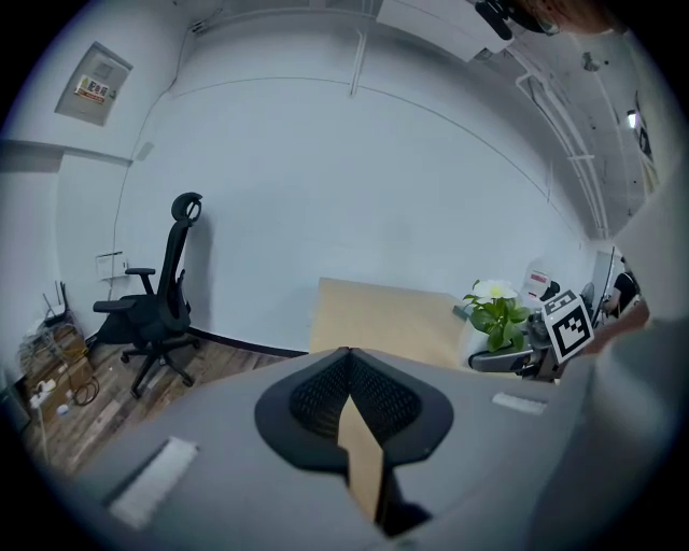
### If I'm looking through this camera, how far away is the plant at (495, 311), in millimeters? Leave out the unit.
186

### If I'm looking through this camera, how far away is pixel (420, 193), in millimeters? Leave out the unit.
960

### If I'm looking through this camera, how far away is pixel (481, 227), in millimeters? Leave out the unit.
1071

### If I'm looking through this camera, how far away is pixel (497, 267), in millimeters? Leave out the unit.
1195

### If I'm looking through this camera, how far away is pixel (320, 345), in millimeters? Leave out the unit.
400

